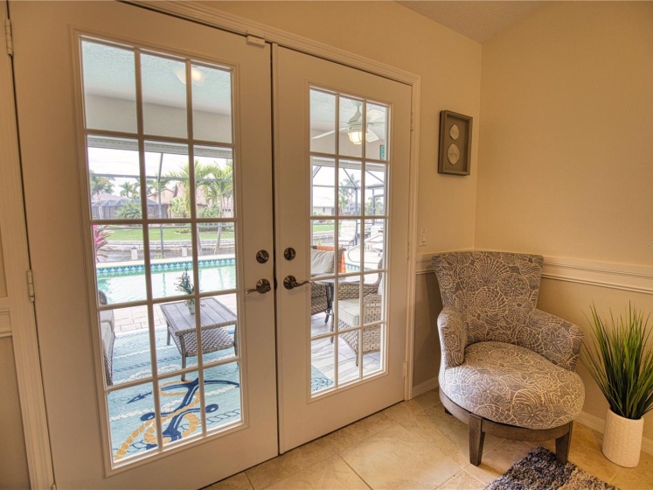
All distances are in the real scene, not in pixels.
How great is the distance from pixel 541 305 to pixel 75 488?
8.83ft

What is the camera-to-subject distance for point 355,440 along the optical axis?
1.80m

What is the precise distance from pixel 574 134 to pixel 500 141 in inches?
17.7

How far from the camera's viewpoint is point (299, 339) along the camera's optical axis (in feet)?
5.58

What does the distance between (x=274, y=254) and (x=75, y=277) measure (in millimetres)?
796

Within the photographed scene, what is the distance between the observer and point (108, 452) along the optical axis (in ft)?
4.29

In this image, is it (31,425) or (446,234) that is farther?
(446,234)

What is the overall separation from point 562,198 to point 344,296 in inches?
60.3

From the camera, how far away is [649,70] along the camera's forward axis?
5.41ft

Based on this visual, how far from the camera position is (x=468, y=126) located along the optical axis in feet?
7.66

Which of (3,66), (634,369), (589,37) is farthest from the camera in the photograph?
(589,37)

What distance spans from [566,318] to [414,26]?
2097 millimetres

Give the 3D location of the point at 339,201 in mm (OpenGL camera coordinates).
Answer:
(74, 244, -1783)

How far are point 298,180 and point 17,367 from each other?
133cm

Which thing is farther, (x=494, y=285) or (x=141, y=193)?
(x=494, y=285)

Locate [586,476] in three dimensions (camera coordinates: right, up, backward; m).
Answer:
(1.26, -1.12, -1.52)

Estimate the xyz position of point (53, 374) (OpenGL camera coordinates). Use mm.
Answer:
(-1033, -492, -1205)

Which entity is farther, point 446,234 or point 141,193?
point 446,234

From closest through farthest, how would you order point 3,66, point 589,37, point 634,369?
point 3,66 < point 634,369 < point 589,37

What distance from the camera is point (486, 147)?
7.83ft

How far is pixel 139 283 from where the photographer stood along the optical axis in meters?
1.31

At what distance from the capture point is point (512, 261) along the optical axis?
2.08 metres

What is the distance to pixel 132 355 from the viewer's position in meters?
1.34
